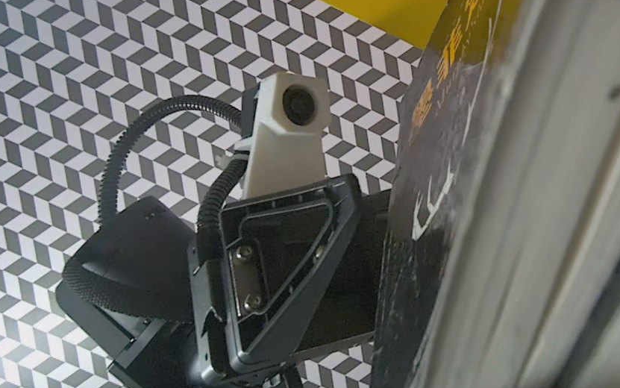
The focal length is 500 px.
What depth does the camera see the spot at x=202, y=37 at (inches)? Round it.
Roughly 26in from the viewpoint.

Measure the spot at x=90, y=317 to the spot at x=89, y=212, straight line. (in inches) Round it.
It comes to 17in.

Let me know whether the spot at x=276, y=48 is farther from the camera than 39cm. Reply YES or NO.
YES.

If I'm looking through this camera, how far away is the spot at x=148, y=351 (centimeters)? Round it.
Approximately 31cm.

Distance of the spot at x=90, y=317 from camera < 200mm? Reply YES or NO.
NO.

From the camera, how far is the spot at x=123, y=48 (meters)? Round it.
I'd say 0.67m.

